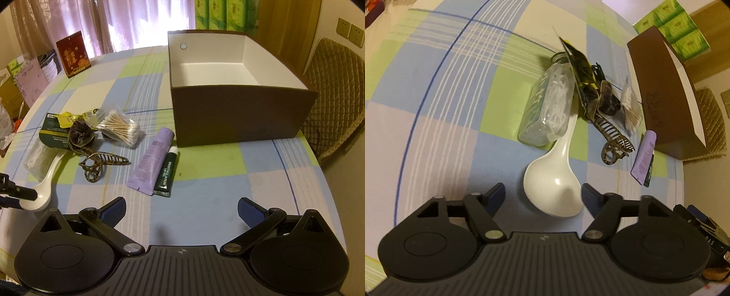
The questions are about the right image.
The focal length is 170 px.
Measured from the camera, pixel (498, 73) is 0.187 metres away.
The distance from the camera to the white spoon seen at (554, 194) comes out to 0.176 metres.
Going straight from pixel (497, 81) to pixel (498, 73) covers 0.012 metres.
In the comparison between pixel (608, 144) and pixel (464, 87), the closer to the camera is pixel (464, 87).
Seen from the camera, pixel (680, 146) lies at a depth of 0.281 metres.
